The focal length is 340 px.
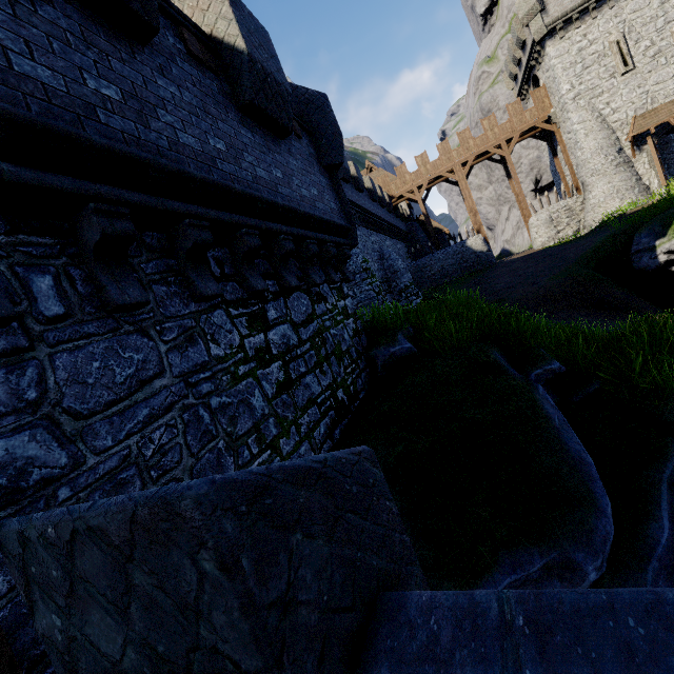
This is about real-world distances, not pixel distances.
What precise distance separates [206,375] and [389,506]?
243 cm

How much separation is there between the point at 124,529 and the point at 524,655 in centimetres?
141

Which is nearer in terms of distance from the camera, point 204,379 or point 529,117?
point 204,379

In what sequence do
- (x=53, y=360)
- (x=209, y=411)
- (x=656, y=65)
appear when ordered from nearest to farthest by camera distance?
1. (x=53, y=360)
2. (x=209, y=411)
3. (x=656, y=65)

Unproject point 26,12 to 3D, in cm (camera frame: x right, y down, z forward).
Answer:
(-240, -252, 261)

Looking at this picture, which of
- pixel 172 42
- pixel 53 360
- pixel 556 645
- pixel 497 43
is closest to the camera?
pixel 556 645

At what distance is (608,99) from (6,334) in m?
34.7

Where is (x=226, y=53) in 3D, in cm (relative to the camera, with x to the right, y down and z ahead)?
(-168, -433, 514)

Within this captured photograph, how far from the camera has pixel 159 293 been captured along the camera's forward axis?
3439 millimetres

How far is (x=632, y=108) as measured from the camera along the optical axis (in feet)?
76.9

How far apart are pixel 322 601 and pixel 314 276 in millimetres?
5724

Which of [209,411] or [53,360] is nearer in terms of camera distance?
[53,360]

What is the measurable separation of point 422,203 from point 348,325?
94.5ft

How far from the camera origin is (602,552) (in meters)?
3.30

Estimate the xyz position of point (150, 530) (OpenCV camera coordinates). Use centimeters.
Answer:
(-60, 62, 108)

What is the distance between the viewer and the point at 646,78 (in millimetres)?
22906

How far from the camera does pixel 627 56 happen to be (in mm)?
22938

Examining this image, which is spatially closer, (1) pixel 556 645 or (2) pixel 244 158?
(1) pixel 556 645

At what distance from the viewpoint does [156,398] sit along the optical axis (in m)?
3.04

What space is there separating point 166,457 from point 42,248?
6.39 ft

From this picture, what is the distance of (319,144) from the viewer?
8227 mm

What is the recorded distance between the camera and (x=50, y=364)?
2412mm

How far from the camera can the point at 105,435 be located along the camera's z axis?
258 centimetres
